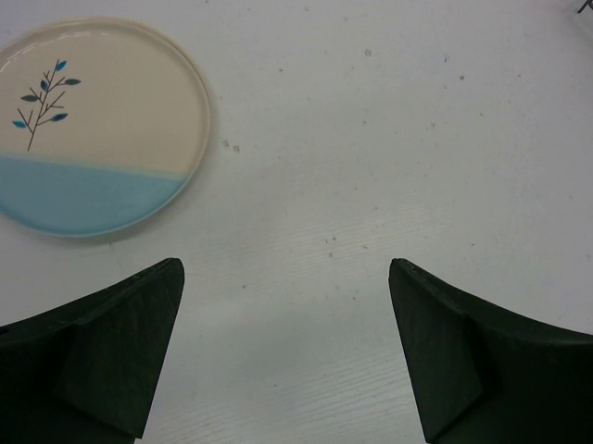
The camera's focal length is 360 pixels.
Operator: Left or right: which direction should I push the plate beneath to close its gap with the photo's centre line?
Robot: Right
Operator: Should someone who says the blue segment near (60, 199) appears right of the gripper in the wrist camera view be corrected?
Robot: Yes
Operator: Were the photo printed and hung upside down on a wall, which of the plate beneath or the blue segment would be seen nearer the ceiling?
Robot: The blue segment
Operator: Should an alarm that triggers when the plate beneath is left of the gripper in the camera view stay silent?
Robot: No
